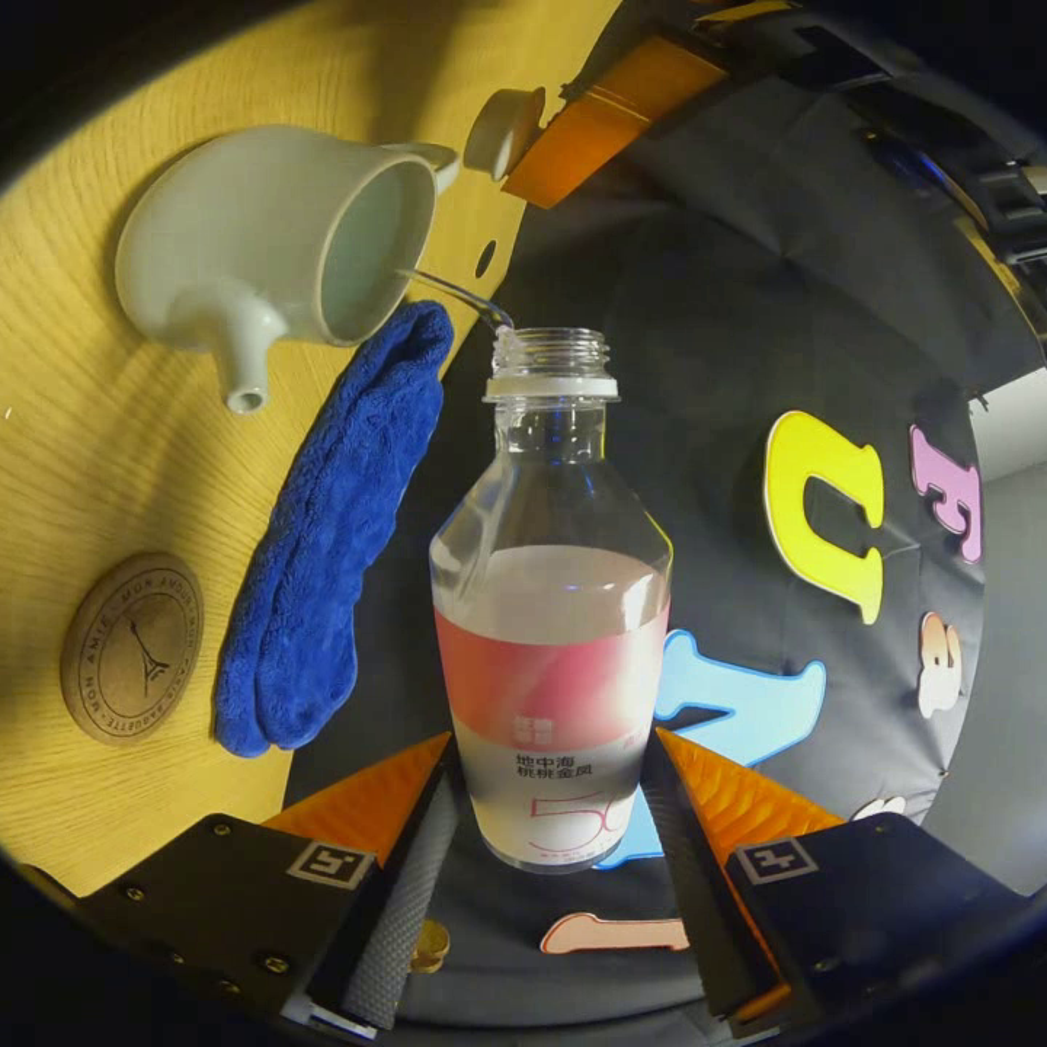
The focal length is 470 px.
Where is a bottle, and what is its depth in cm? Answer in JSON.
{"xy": [550, 547], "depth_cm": 9.2}
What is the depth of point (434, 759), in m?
0.119
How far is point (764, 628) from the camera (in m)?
0.532
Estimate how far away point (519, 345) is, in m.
0.092
